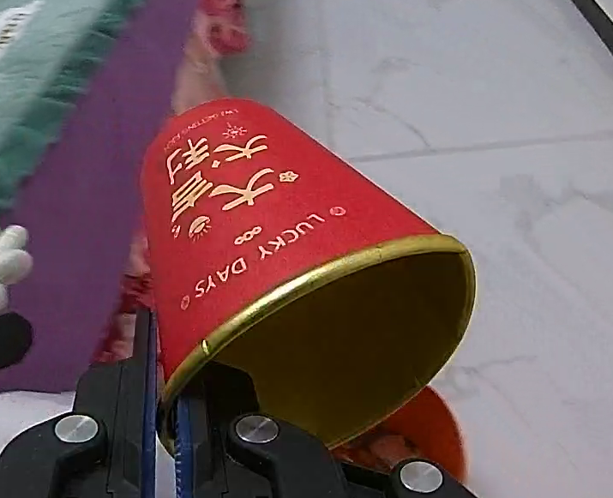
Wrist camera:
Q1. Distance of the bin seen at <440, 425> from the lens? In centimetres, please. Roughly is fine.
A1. About 52 centimetres

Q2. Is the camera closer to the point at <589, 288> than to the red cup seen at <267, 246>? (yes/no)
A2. No

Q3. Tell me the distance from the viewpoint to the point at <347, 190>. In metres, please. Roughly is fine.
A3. About 0.11 metres

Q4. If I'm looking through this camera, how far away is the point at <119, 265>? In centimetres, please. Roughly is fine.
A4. About 57 centimetres

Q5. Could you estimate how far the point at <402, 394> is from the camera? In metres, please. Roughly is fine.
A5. About 0.14 metres

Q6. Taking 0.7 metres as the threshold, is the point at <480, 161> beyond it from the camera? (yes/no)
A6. Yes

